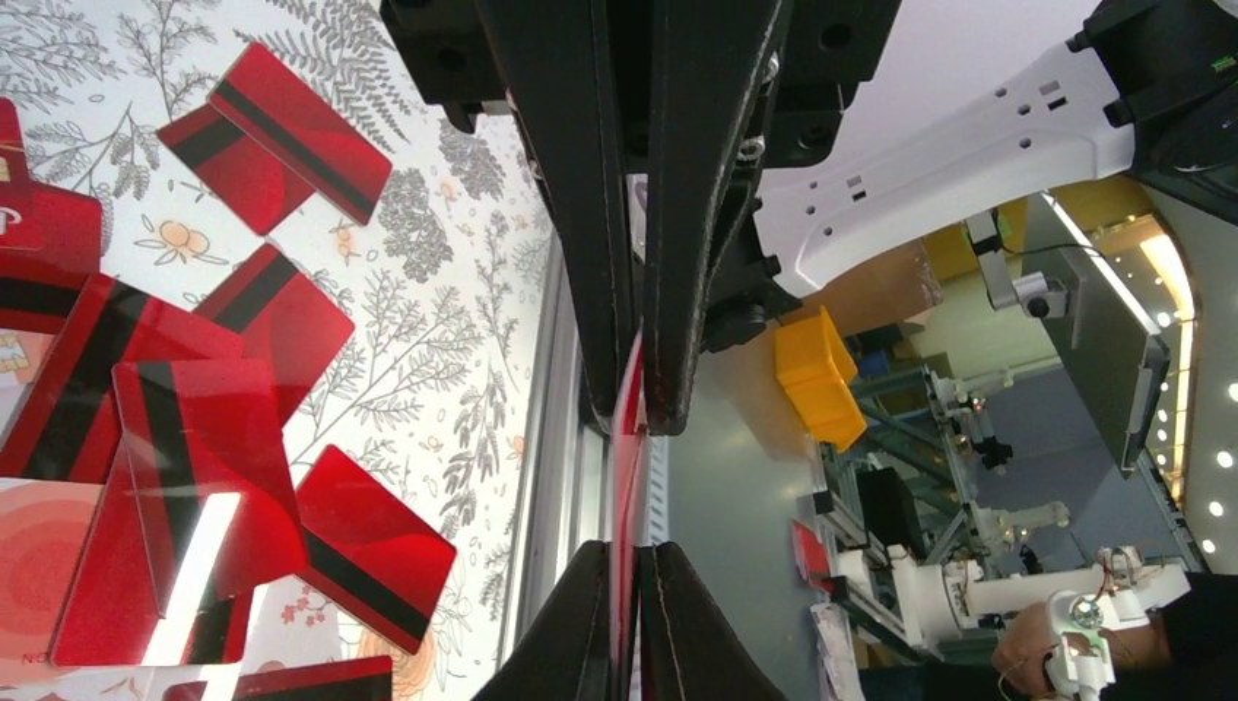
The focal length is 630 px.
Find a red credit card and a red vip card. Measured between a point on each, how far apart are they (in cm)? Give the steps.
Red credit card: pixel (269, 102), depth ≈ 29.8 cm
Red vip card: pixel (380, 555), depth ≈ 27.4 cm
Difference across the image ≈ 21.6 cm
Depth difference = 29.8 − 27.4 = 2.4 cm
Straight-line distance = √(difference across the image² + depth difference²) = √(21.6² + 2.4²) = 21.7 cm
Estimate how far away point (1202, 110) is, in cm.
29.0
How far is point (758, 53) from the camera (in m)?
0.09
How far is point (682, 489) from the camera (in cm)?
53.2
